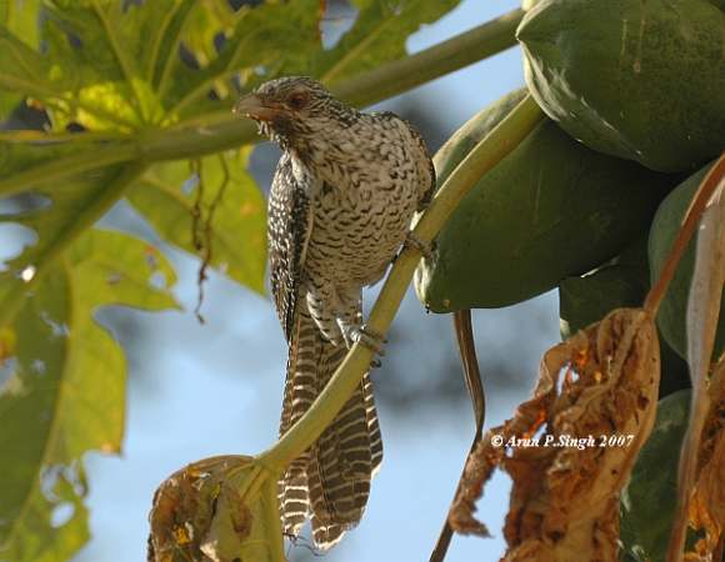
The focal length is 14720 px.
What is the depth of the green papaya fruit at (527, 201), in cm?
1142.5
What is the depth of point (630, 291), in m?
11.40
